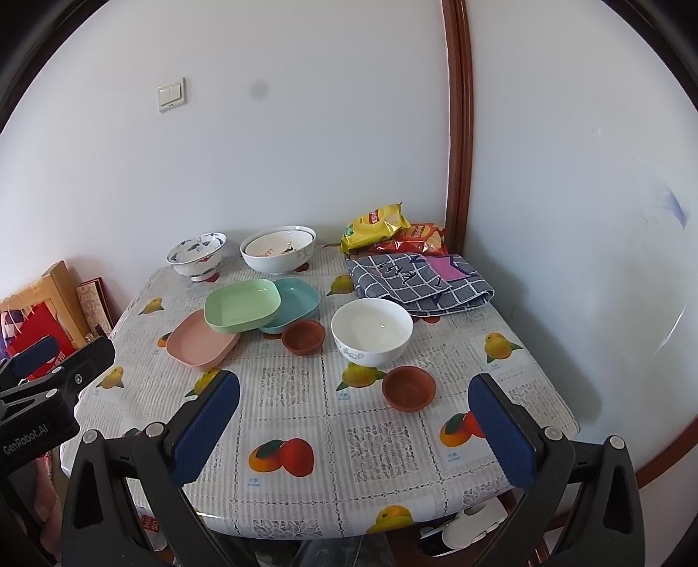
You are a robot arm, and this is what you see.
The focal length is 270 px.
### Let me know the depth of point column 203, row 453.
7.1 centimeters

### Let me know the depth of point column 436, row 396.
35.5 centimeters

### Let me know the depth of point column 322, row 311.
52.4 centimeters

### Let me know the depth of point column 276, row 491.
24.6 centimeters

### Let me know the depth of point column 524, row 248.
53.6 centimeters

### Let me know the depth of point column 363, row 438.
31.1 centimeters

